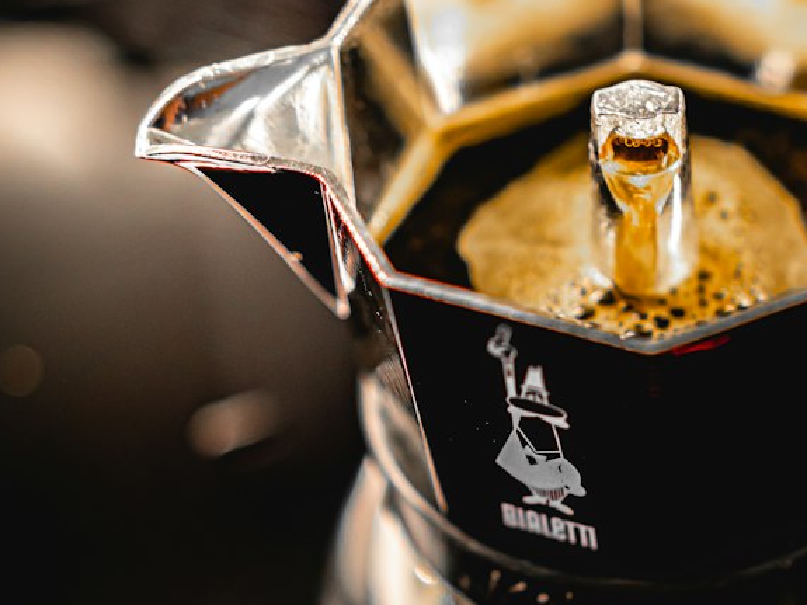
Question: I'm wondering how far the bialetti logo seen at 538,454 is from the pouring spout seen at 265,148. (Unit: meters) Tell me briefly.
Answer: Close to 0.050 m.

Question: How far should the jaws open to grab the coffee spout nozzle, in meters? Answer in a sentence.
Answer: I'd estimate 0.011 m.

Question: So how far away from us is the bialetti logo in this picture, in meters? Tell me briefly.
Answer: Depth: 0.286 m.

